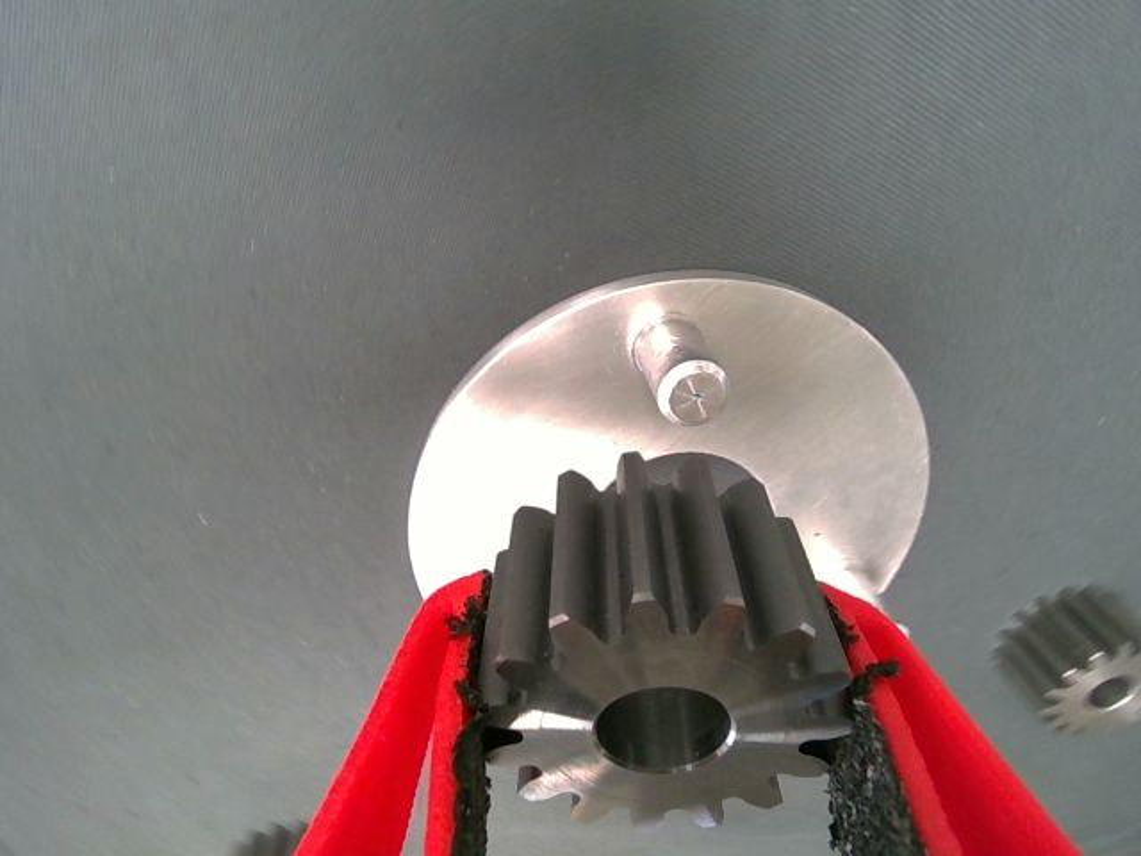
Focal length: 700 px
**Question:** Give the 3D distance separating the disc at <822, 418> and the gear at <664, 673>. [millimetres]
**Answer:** 108

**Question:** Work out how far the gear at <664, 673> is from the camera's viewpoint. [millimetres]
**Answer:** 73

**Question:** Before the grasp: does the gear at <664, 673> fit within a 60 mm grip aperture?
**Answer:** Yes.

